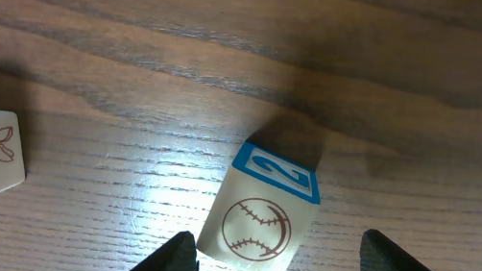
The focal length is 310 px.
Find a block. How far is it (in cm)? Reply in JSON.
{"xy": [263, 211], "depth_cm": 9.0}
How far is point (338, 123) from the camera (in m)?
0.114
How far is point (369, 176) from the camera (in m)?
0.118
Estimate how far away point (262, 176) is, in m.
0.093
